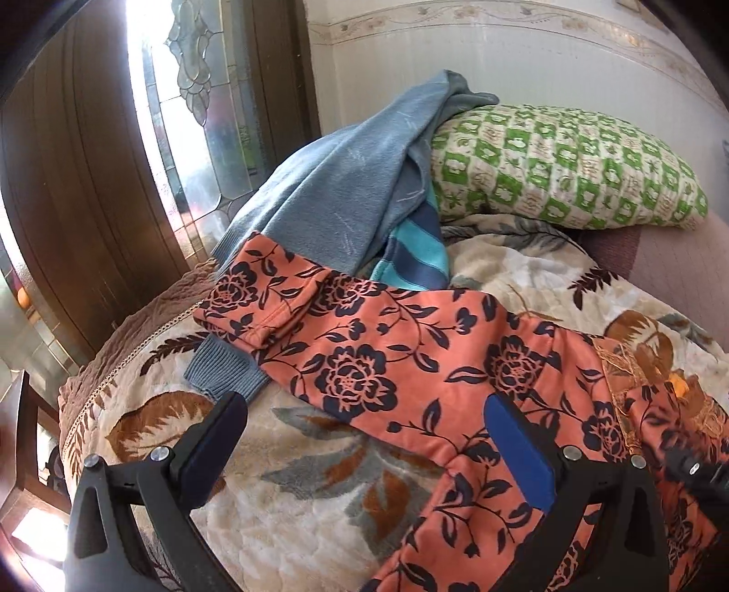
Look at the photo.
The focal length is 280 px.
In this picture, how far from the camera is the blue knit cuff at (223, 369)? About 9.6 in.
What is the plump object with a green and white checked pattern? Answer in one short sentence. It is a pillow.
Is it the green checked pillow at (561, 169) or the spot at (292, 524) that's closer to the camera? The spot at (292, 524).
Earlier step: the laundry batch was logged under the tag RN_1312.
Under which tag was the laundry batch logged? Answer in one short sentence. The laundry batch was logged under the tag RN_1312.
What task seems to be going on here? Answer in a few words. Handling or folding clothes
So how far away from us is pixel (266, 263) in this picture? About 11.7 in.
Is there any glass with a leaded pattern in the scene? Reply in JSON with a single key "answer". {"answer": "yes"}
